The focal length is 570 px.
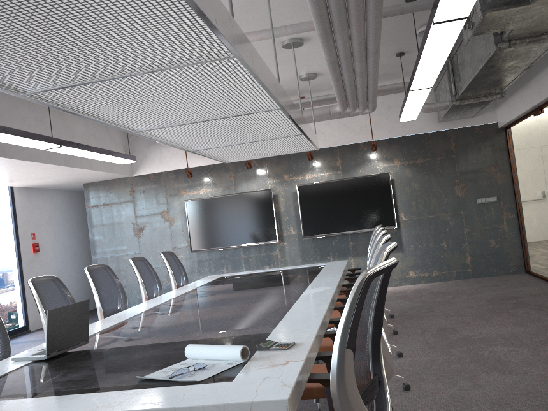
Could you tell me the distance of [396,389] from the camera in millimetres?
4234

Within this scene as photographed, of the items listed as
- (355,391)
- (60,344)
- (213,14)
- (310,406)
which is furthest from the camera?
(310,406)

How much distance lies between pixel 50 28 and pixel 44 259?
897 cm

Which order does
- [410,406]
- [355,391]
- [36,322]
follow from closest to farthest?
1. [355,391]
2. [410,406]
3. [36,322]

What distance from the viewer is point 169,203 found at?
1036 cm

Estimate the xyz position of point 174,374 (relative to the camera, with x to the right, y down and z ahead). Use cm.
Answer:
(-42, 72, 242)

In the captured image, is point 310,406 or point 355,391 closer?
point 355,391

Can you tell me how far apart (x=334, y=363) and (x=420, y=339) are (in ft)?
13.0

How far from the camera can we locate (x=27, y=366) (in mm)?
3099

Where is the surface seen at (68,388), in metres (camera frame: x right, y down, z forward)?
(-0.91, 0.81, 2.50)

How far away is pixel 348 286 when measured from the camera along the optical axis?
5740mm

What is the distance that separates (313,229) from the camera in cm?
980

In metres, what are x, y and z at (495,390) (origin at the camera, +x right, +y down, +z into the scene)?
(1.54, 1.29, 3.93)

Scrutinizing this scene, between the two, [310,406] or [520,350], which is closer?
[310,406]

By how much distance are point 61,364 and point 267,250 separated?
7079mm

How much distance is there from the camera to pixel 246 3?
5.10 m

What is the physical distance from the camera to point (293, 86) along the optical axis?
850cm

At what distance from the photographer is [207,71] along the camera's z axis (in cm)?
340

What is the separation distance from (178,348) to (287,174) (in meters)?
7.11

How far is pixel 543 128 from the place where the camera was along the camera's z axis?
24.7ft

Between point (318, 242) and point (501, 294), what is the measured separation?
3.24 m

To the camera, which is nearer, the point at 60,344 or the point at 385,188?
the point at 60,344

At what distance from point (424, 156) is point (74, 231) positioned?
7191 millimetres
